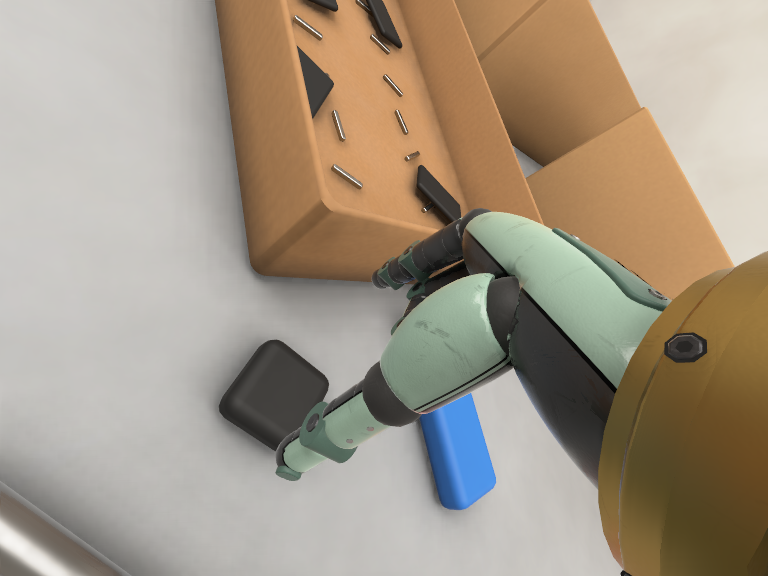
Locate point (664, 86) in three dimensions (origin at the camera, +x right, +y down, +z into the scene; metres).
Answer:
(1.044, -0.750, 1.291)

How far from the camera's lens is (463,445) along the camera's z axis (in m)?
0.27

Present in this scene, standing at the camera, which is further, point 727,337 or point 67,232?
point 67,232

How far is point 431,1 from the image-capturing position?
0.53m

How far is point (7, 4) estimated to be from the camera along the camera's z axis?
0.19 meters

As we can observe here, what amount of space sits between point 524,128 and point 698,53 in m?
1.09

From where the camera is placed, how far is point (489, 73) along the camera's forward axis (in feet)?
1.84

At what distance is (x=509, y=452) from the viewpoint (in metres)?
0.35

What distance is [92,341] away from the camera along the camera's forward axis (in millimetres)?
162

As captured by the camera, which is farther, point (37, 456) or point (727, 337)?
point (37, 456)

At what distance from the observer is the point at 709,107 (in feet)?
3.94

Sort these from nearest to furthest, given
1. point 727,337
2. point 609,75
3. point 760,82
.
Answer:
point 727,337 → point 609,75 → point 760,82

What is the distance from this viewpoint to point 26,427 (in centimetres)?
13.9

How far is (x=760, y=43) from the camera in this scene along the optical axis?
1.12 m

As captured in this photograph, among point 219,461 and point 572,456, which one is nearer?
point 572,456

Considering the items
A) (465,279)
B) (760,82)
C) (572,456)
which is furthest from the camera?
(760,82)

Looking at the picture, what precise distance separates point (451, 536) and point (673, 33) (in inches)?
71.80

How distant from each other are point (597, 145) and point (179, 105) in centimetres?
50.9

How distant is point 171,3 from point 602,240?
53.1 centimetres

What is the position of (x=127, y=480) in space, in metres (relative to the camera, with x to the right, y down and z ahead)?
(-0.113, 0.085, 0.153)

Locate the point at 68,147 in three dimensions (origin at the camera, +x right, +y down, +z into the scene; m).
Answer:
(-0.168, -0.075, 0.184)

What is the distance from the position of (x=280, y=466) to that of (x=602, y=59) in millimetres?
767

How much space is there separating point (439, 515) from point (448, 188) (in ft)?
1.21
